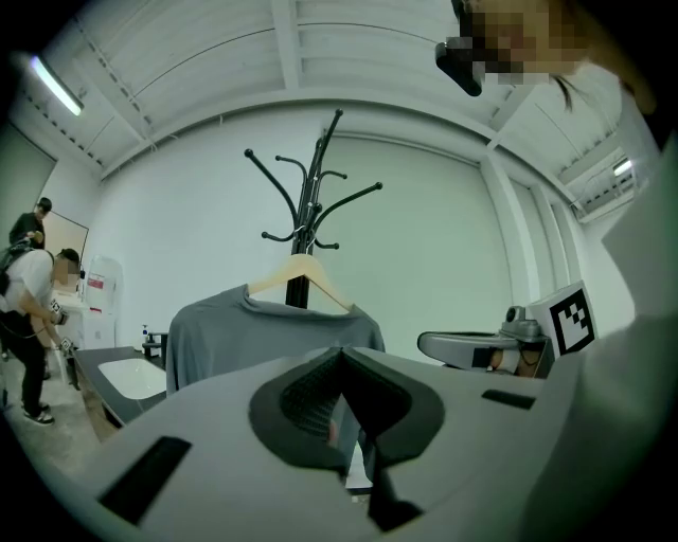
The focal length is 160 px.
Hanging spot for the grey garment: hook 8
### How far do you reckon pixel (413, 187) is from the shirt @ (238, 333) in m? Digits only.
1.306

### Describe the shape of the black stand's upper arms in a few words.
Curved, with rounded tips

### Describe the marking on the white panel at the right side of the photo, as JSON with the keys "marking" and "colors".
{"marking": "square blocky fiducial marker", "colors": ["black", "white"]}

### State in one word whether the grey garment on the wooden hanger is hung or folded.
Hung

### Please report the distance between the lens and pixel (435, 175). [m] Digits only.
1.094

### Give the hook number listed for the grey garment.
The grey garment should go on hook 8.

